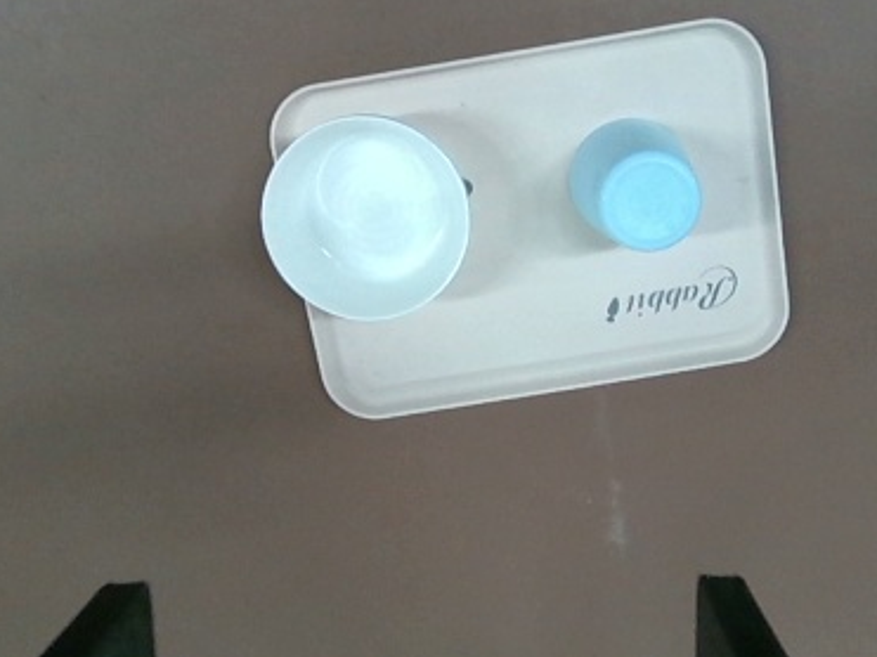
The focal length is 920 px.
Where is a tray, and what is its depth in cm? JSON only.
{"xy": [551, 308], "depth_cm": 59.4}
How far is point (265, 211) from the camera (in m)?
0.523
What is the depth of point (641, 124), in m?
0.560
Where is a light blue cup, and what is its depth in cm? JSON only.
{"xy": [634, 190], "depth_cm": 49.4}
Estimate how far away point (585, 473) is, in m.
0.622
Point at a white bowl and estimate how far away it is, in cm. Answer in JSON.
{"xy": [367, 202], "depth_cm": 56.3}
